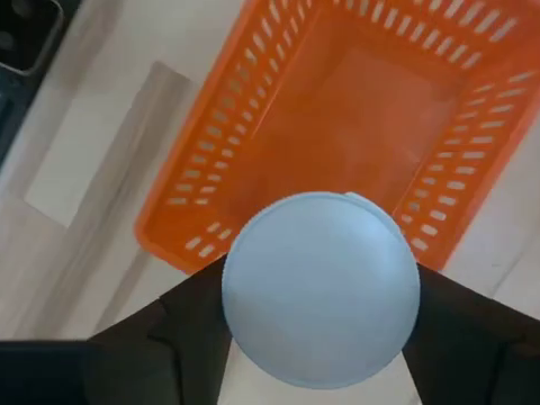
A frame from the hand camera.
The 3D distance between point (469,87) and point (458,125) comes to two centimetres.
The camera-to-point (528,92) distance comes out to thirteen centimetres.
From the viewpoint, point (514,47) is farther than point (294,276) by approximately six centimetres.
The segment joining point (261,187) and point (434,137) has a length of nine centimetres.
